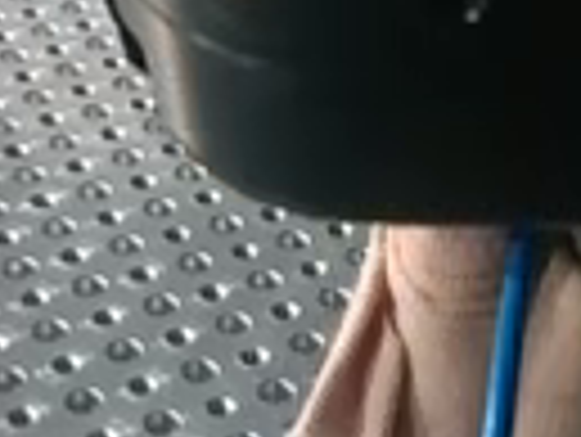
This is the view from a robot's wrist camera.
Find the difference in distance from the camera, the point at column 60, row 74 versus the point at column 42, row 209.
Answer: 2.5 in
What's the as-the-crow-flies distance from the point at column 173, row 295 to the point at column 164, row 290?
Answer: 0.1 in
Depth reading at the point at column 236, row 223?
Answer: 15.1 in
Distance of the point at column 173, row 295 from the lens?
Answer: 14.0 in
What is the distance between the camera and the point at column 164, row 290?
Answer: 14.0 in
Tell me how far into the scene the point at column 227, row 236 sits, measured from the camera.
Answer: 14.9 in
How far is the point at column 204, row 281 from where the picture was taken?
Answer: 14.1 in
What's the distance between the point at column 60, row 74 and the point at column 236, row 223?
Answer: 3.9 in
